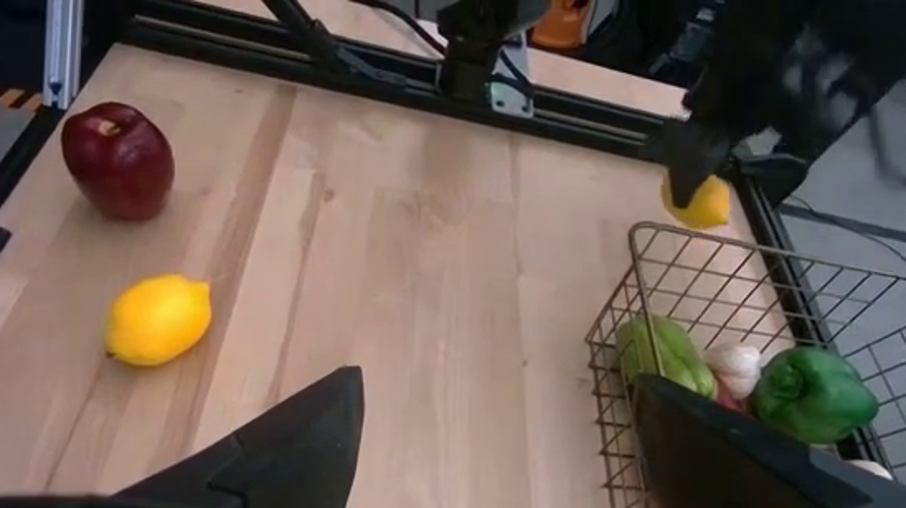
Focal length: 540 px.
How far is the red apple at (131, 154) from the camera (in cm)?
37.1
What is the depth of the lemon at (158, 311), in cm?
36.0
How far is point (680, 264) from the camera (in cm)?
56.3
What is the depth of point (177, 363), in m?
0.37
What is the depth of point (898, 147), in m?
2.84
